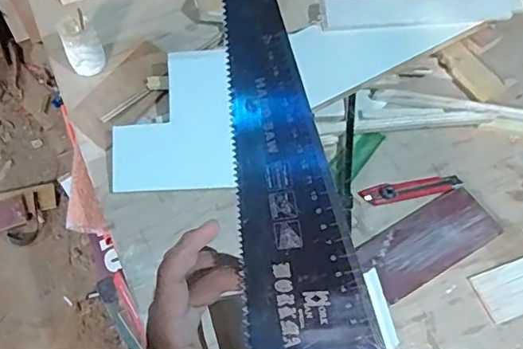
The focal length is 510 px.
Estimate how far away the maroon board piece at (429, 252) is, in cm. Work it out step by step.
Edge pixels: (364, 272), (476, 199)
Real size across the view ≈ 19.9 cm
Size in the image = √((476 − 364)² + (272 − 199)²) = 134 px
Depth = focal length × real size ÷ size in the image = 510 × 19.9 ÷ 134 = 75.7 cm
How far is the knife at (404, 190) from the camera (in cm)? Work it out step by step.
Edge pixels: (359, 198), (461, 182)
Real size across the view ≈ 16.3 cm
Size in the image = √((461 − 359)² + (198 − 182)²) = 103 px
Depth = focal length × real size ÷ size in the image = 510 × 16.3 ÷ 103 = 80.7 cm
